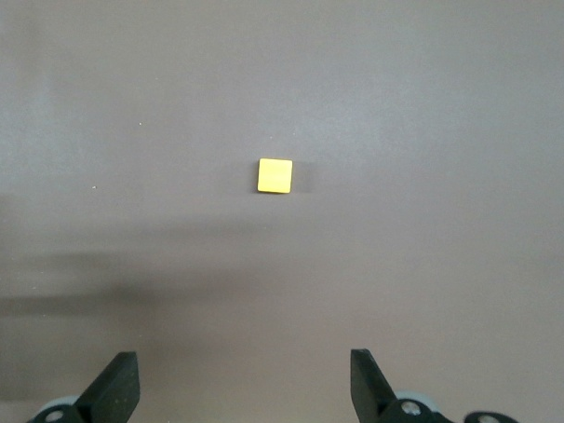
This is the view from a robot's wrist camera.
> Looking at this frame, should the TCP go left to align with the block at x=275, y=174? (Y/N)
N
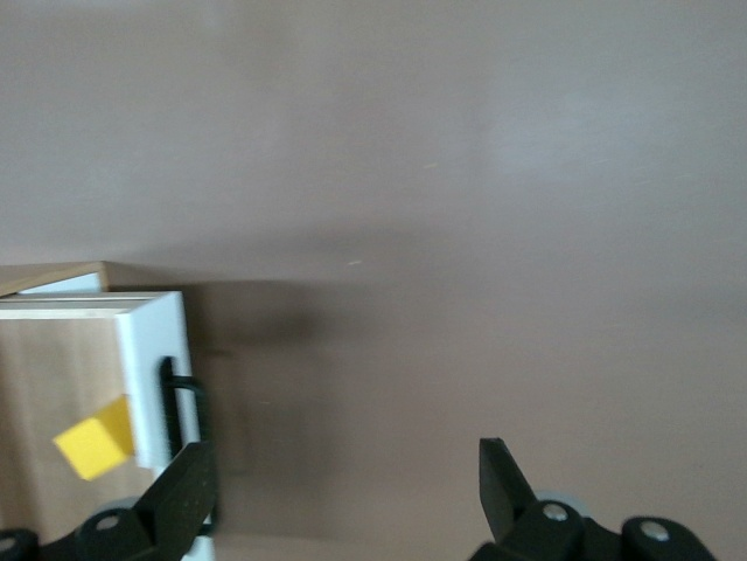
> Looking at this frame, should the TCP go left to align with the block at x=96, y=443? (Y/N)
Y
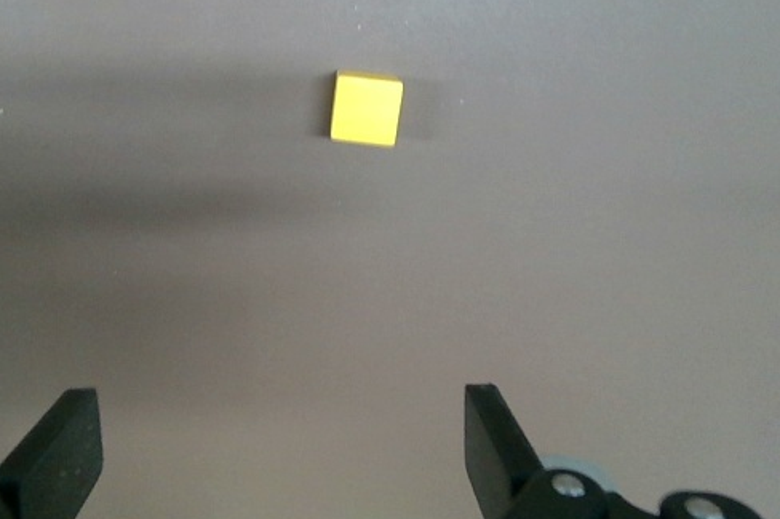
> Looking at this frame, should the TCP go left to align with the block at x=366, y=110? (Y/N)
N
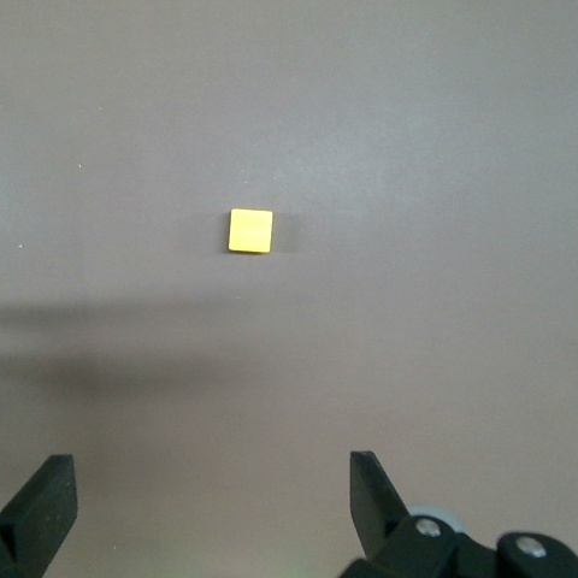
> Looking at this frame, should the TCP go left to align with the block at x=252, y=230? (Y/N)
N
